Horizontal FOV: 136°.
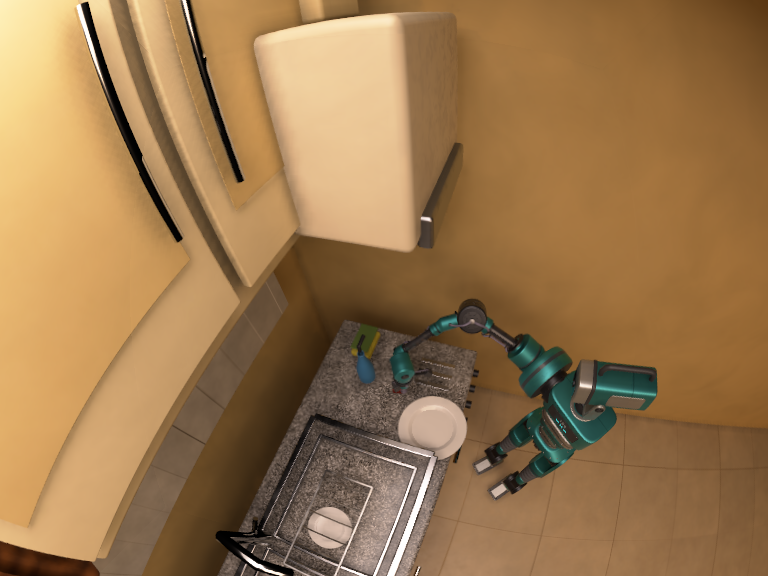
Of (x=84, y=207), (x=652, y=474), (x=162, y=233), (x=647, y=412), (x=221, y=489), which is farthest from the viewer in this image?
(x=647, y=412)

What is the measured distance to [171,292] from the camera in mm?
368

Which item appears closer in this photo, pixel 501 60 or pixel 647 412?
pixel 501 60

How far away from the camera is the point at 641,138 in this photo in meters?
0.697

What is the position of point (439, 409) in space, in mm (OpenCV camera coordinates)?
(215, 471, 1182)

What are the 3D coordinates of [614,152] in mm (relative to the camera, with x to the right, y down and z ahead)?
(726, -427, 775)

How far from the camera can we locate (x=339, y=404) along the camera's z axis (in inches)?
48.84

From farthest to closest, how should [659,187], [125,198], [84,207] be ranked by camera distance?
[659,187]
[125,198]
[84,207]

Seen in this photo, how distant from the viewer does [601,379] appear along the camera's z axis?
652 millimetres

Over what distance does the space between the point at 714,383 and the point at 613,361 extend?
2.954 ft

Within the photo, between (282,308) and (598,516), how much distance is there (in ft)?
7.661

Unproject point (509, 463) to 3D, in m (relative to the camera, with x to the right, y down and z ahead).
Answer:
(0.810, 1.132, 1.768)

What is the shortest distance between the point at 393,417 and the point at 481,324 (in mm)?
534

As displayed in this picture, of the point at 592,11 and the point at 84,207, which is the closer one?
the point at 84,207

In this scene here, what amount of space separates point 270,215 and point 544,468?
4.660 ft

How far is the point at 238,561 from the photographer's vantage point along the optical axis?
0.805m

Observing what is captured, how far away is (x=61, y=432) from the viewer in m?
0.206

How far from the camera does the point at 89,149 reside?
0.685 feet

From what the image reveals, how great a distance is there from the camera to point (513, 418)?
6.466ft

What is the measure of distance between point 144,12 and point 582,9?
958mm

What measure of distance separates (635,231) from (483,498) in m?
1.699

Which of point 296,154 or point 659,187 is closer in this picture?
point 296,154

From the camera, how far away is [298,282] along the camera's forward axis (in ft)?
6.022
